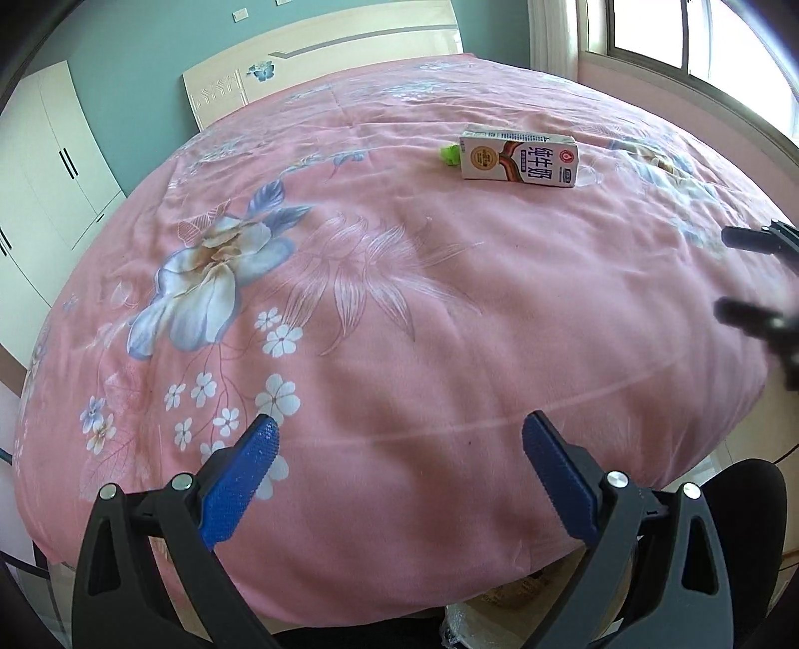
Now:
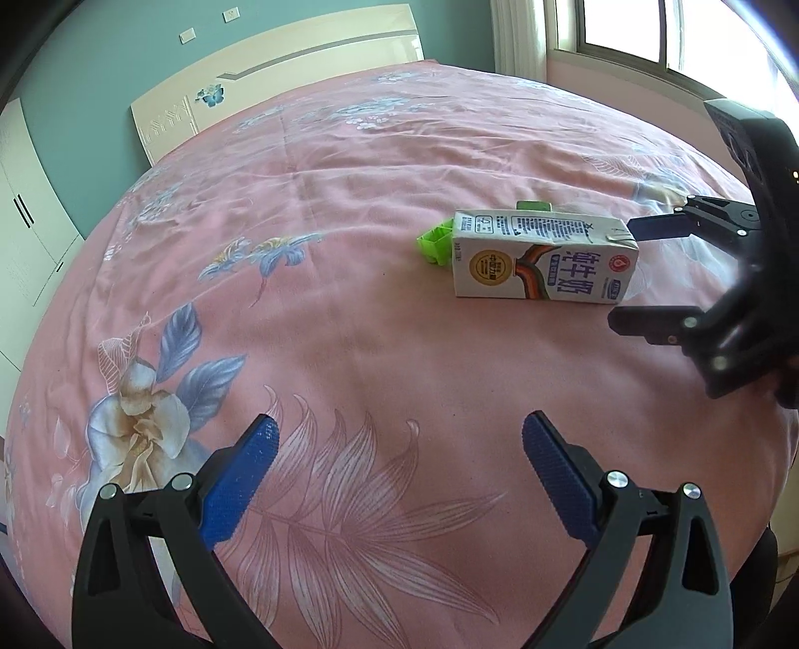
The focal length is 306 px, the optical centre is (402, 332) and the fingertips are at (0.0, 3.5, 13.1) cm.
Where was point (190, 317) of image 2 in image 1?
[277, 187]
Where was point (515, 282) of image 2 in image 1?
[499, 168]
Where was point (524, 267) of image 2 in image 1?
[504, 158]
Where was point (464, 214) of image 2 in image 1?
[468, 131]
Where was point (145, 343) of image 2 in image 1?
[234, 205]
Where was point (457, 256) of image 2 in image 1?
[463, 150]
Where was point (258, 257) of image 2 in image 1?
[331, 159]
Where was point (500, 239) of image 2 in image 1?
[487, 138]
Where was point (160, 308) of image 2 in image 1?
[245, 191]
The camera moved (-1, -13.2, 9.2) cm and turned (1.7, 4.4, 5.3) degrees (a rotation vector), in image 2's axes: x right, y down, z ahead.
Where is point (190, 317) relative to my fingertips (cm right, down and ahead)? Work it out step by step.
Same point in image 1: (277, 187)
Lens distortion: too large to triangulate
Depth ≈ 20.9 cm
Right of the camera ≈ -17.7 cm
Down from the camera ≈ -1.2 cm
Offset = (right, down, depth) - fingertips = (-17.7, -1.2, 20.9) - (0.0, 3.5, 13.1) = (-17.7, -4.7, 7.8) cm
If I closed now, would that point be between the fingertips? no
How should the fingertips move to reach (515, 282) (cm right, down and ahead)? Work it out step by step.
Same point in image 1: (499, 168)
Lens distortion: too large to triangulate
Depth ≈ 18.3 cm
Right of the camera ≈ 7.1 cm
Down from the camera ≈ -3.2 cm
Offset = (right, down, depth) - fingertips = (7.1, -3.2, 18.3) - (0.0, 3.5, 13.1) = (7.1, -6.7, 5.2) cm
If I closed now, would that point be between the fingertips? no
